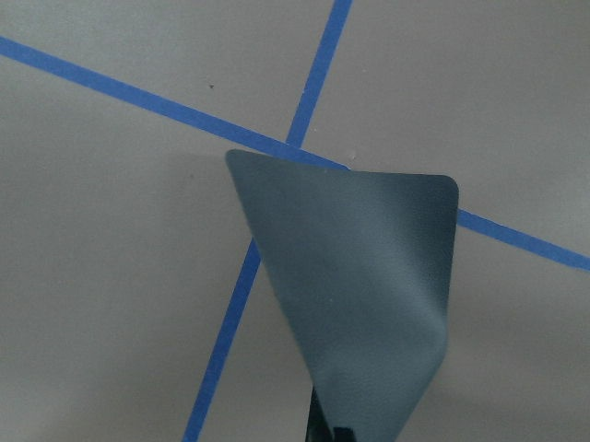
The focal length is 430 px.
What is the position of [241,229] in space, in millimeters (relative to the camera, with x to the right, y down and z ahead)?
(-34, 6, 264)

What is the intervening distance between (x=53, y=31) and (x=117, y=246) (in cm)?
12.8

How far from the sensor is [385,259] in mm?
264

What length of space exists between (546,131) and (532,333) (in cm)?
13.4

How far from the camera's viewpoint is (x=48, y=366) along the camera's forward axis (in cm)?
27.1

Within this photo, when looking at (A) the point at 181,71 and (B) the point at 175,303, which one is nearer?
(A) the point at 181,71

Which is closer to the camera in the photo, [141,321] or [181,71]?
[181,71]

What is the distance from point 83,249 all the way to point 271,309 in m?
0.122

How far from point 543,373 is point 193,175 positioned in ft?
0.879

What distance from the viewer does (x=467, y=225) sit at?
27.1cm

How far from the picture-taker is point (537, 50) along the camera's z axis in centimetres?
25.9

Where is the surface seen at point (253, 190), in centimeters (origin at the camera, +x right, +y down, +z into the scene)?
(-2.5, -1.8, 26.0)

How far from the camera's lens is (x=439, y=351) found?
27.5 centimetres

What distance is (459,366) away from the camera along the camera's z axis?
28.6cm

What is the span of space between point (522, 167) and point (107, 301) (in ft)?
0.903

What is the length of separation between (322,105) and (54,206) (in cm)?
17.2

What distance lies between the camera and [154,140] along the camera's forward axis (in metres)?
0.253

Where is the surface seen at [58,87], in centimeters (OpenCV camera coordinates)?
(-13.7, -7.7, 24.5)

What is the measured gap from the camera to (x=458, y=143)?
10.39 inches

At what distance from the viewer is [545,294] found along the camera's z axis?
281mm
